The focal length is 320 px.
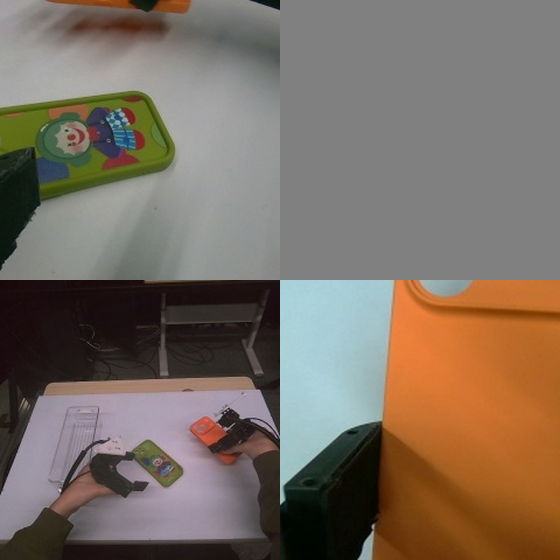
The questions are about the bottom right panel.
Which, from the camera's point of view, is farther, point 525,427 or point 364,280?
point 364,280

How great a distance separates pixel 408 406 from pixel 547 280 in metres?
0.049

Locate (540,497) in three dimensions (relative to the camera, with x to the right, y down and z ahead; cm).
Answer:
(3.0, 1.9, 7.6)

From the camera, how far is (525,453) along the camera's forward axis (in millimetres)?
77

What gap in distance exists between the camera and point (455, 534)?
0.080m

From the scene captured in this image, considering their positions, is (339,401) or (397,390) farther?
(339,401)

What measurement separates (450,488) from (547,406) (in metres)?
0.032

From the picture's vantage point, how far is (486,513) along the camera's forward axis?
0.078 metres

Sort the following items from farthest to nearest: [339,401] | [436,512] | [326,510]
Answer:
[339,401], [436,512], [326,510]

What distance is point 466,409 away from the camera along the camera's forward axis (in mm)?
80

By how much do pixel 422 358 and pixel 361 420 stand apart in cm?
7.6

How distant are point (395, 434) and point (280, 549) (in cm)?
3.7

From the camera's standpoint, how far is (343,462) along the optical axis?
6.9 cm

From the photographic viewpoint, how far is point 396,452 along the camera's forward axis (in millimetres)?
84

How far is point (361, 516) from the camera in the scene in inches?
2.95

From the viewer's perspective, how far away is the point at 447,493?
8.0 cm

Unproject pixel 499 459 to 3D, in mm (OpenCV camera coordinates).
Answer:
(20, 10, 78)

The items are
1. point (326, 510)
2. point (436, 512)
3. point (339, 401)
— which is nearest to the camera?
point (326, 510)

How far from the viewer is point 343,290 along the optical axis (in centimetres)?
16.3

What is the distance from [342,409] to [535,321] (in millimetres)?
102

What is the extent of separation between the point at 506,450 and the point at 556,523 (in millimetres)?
22

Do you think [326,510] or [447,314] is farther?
[447,314]

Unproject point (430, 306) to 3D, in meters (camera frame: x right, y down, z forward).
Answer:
(0.003, -0.029, 0.083)
